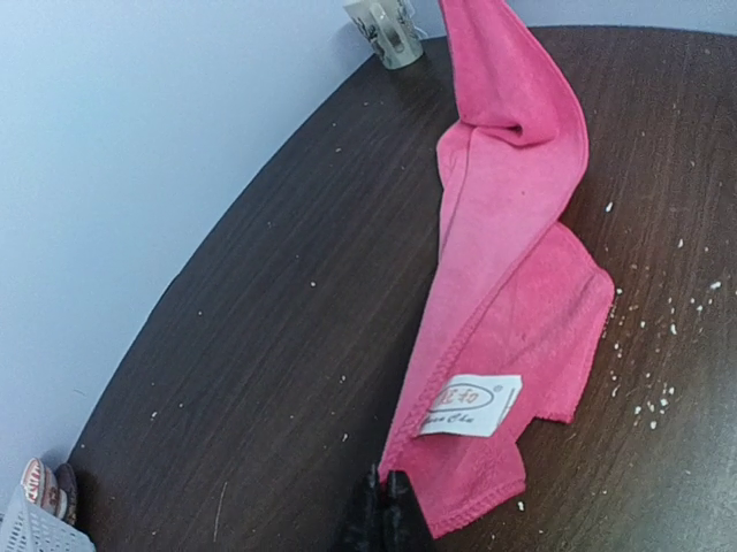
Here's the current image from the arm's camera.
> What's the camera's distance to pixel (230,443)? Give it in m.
Looks like 0.310 metres.
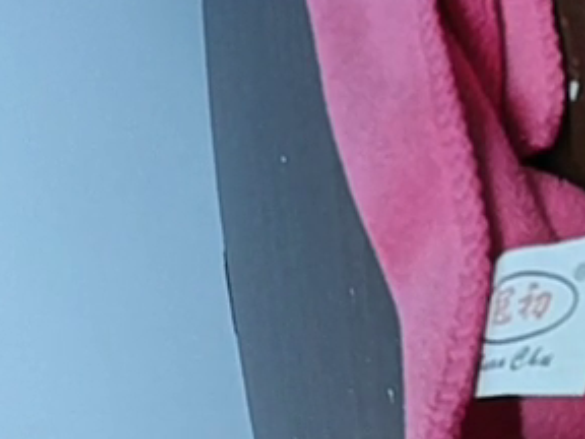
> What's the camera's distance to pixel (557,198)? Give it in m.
Looks like 0.119 metres.
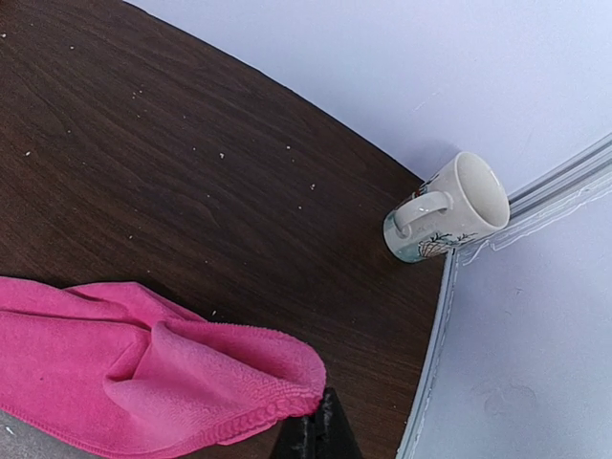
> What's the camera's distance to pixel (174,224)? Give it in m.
Looks like 0.297 metres.
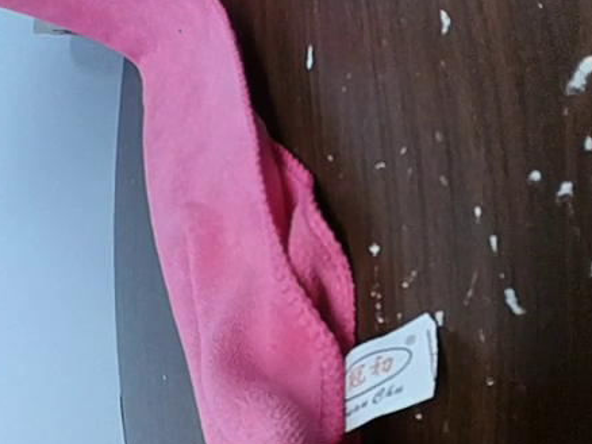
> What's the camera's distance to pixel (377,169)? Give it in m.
Looks like 0.123 metres.
